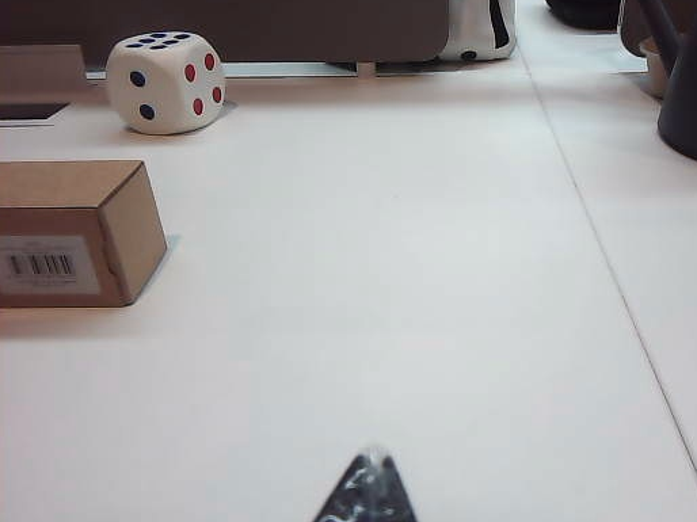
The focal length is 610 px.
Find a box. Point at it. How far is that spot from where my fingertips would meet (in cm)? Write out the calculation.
Where the fingertips would meet: pixel (373, 457), depth ≈ 9.6 cm
Box: pixel (75, 225), depth ≈ 34.1 cm
Forward = object depth − fingertip depth = 34.1 − 9.6 = 24.5 cm
Right of the fingertips ≈ -18.6 cm
Down from the fingertips ≈ -3.3 cm
Total distance = √(forward² + right² + down²) = √(24.5² + (-18.6)² + (-3.3)²) = 30.9 cm
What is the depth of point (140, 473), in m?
0.27
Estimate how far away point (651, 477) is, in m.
0.26
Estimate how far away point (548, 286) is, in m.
0.38
